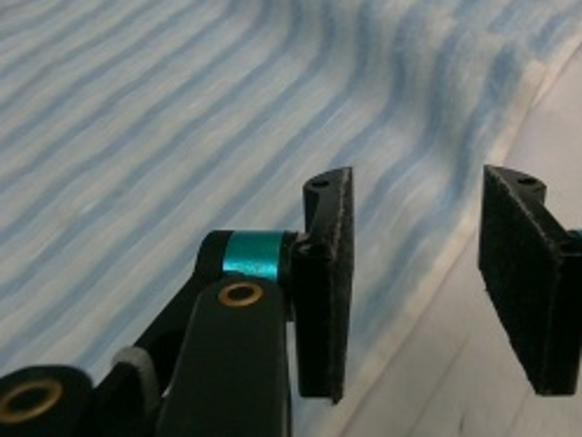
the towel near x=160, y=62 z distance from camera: 22.0 cm
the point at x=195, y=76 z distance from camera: 21.2 cm
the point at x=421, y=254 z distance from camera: 15.0 cm
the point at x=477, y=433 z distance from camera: 12.2 cm
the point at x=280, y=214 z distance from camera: 16.7 cm
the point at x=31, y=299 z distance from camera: 16.5 cm
